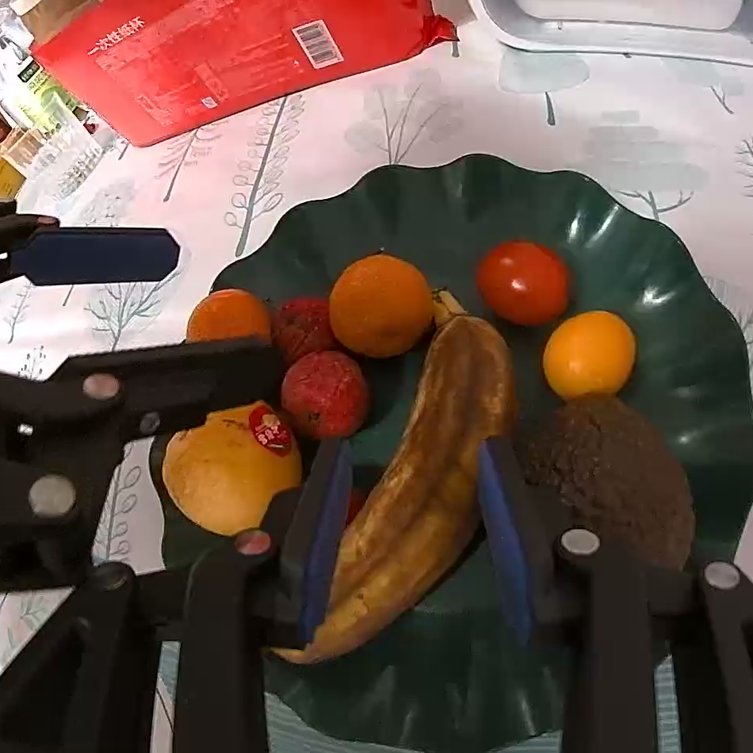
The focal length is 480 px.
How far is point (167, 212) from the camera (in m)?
0.305
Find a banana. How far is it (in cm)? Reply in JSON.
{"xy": [418, 520], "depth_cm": 13.6}
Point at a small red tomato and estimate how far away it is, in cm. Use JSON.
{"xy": [523, 280], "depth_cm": 17.7}
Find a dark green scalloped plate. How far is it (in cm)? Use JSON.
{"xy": [444, 681], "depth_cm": 13.1}
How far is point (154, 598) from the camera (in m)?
0.065
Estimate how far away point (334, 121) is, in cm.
29.7
